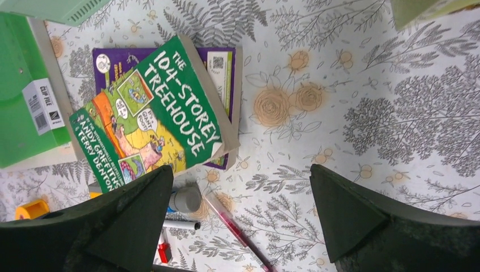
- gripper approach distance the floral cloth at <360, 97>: 10.4 centimetres
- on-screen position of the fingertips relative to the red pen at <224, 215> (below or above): above
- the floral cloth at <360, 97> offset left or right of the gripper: 11.8 centimetres to the right
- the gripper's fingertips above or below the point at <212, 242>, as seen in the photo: above
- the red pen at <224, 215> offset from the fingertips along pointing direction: 4.5 centimetres
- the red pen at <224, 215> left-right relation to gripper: left
